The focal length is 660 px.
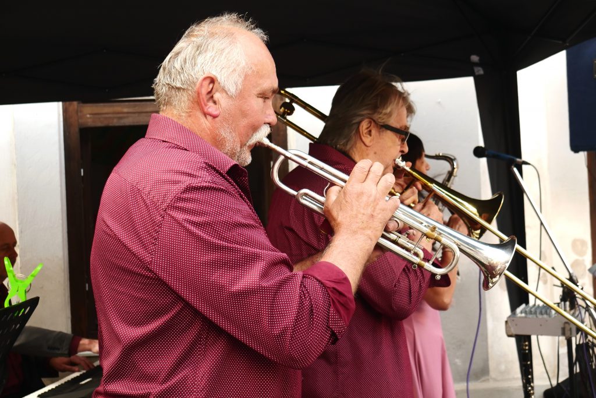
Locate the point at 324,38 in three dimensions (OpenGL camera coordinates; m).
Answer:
(0.14, 0.86, -3.52)

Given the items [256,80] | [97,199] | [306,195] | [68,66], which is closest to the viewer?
[256,80]

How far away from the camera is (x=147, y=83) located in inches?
151

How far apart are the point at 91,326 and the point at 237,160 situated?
15.9 feet

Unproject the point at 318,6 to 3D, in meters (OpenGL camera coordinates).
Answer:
(0.10, 0.93, -3.19)

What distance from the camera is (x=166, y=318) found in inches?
54.4

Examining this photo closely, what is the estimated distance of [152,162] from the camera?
4.65 feet

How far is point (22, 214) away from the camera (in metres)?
5.54

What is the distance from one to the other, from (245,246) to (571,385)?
2691 mm

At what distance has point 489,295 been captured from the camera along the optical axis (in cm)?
560

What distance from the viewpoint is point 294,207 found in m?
2.30

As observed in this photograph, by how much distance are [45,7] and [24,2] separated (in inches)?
3.8

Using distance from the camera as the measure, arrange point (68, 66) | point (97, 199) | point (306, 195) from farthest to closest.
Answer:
point (97, 199), point (68, 66), point (306, 195)

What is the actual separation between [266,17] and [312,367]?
1832 millimetres

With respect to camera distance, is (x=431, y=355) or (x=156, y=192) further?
(x=431, y=355)

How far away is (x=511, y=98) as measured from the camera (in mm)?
3773

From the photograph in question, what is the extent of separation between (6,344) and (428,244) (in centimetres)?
158

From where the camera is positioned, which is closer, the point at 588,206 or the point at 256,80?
the point at 256,80

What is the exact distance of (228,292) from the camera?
131 cm

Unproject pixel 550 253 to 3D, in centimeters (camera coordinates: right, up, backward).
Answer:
(213, -46, -558)

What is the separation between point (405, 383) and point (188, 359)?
1.11 metres

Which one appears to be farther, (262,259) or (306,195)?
(306,195)

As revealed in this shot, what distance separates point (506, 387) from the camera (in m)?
5.56
